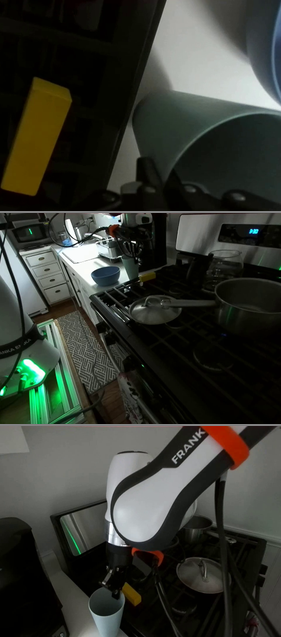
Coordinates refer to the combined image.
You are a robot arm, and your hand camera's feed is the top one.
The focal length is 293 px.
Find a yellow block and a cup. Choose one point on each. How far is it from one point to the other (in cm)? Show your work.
Yellow block: at (37, 137), depth ~ 19.7 cm
Cup: at (227, 146), depth ~ 21.2 cm
Difference in the image plane ~ 13.4 cm
Depth difference = 21.2 - 19.7 = 1.5 cm
Distance = sqrt(difference in the image plane**2 + depth difference**2) = sqrt(13.4**2 + 1.5**2) = 13.5 cm
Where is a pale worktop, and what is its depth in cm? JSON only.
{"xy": [193, 46], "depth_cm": 25.4}
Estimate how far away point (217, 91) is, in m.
0.278
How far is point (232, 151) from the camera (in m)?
0.208
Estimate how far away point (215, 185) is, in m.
0.212
